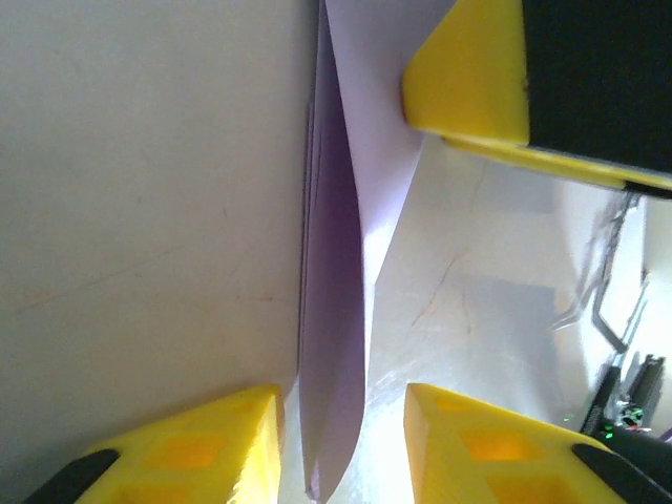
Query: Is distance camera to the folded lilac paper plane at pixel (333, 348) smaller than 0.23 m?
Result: Yes.
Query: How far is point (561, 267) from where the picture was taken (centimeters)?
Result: I'd estimate 26.2 cm.
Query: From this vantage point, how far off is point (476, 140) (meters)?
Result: Approximately 0.084 m.
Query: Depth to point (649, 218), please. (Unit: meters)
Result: The depth is 0.533 m.
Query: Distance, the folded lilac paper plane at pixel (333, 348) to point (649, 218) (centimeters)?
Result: About 59.1 cm.
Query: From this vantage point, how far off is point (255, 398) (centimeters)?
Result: I'd estimate 8.2 cm.
